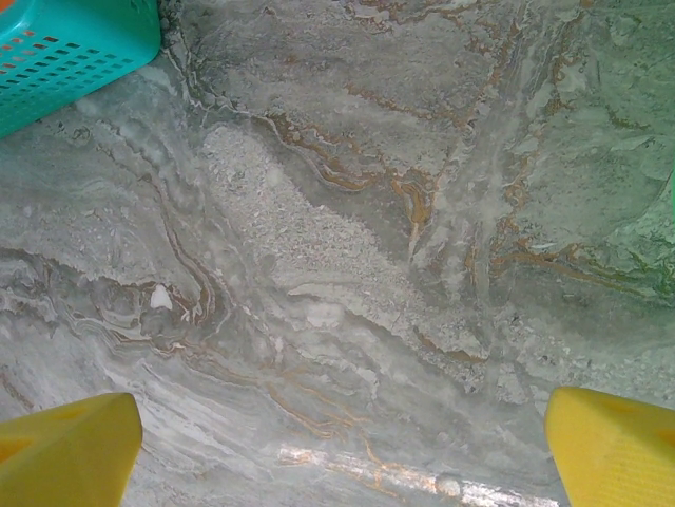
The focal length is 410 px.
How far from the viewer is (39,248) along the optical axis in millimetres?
361

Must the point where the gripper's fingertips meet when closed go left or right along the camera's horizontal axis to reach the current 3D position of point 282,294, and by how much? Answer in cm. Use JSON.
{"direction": "left", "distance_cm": 3.7}

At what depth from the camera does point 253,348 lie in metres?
0.267

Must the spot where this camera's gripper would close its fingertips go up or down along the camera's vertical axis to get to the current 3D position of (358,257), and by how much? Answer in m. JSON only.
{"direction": "up", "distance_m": 0.034}

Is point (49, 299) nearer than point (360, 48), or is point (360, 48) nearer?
point (360, 48)

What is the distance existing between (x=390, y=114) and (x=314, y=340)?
13.9cm

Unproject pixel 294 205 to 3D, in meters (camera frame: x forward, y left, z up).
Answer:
(0.256, 0.027, 0.030)

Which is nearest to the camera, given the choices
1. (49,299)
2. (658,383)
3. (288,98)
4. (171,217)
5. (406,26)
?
(658,383)

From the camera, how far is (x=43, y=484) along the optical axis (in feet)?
0.216

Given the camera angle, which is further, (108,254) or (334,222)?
(108,254)

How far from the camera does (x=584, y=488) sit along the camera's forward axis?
0.268ft

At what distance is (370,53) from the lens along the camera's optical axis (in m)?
0.237

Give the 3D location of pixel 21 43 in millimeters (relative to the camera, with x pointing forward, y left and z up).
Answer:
(227, 177, 117)

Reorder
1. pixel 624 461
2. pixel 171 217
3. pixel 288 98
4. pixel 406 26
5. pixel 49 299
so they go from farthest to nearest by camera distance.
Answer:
1. pixel 49 299
2. pixel 171 217
3. pixel 288 98
4. pixel 406 26
5. pixel 624 461

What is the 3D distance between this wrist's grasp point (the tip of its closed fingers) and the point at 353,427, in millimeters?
159

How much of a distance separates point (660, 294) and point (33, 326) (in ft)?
1.493

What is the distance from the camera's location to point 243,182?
27.2 cm

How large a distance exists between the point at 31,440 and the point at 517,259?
19.7cm

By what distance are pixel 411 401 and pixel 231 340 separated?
0.408 ft

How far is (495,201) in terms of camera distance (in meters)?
0.208

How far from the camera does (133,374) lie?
311mm

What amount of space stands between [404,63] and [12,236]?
381 mm

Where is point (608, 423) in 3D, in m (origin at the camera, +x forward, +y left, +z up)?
(0.074, -0.049, -0.031)

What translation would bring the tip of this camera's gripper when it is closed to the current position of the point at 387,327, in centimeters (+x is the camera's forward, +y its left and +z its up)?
(13.8, -2.6, -0.6)

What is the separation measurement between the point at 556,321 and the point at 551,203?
0.057 m

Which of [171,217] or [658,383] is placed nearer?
[658,383]

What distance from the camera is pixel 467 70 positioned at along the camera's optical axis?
21.5 centimetres
